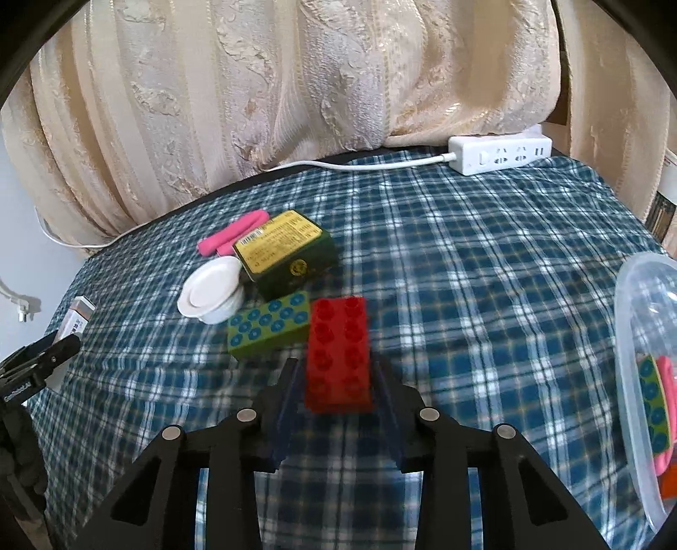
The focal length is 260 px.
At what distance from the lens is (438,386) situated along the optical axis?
125 millimetres

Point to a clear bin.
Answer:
(643, 381)

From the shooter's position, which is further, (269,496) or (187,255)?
(187,255)

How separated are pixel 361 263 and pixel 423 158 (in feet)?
0.735

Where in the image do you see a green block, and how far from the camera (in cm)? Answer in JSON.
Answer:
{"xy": [269, 328], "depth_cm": 15.9}

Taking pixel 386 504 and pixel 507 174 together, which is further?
pixel 507 174

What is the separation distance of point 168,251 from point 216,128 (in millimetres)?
208

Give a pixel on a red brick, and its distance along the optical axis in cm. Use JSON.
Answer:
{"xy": [339, 351], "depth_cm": 12.1}

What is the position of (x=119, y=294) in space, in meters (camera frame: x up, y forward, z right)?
(0.004, 0.281, -0.326)

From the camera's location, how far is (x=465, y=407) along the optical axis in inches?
4.45

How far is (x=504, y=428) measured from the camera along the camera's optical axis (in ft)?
0.206

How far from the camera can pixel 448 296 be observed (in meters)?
0.161

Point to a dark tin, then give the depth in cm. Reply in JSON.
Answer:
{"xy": [291, 257], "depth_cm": 17.8}

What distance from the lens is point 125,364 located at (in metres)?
0.184

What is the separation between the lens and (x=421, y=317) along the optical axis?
15.5 cm

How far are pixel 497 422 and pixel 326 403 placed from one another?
0.087 meters

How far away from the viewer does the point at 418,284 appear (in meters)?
0.173

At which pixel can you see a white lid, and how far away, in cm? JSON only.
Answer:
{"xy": [212, 290], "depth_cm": 19.3}

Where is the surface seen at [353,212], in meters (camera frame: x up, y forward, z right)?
(0.085, 0.251, 0.013)

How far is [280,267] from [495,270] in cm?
15.4

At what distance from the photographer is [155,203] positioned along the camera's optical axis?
420mm

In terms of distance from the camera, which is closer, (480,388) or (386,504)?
(386,504)
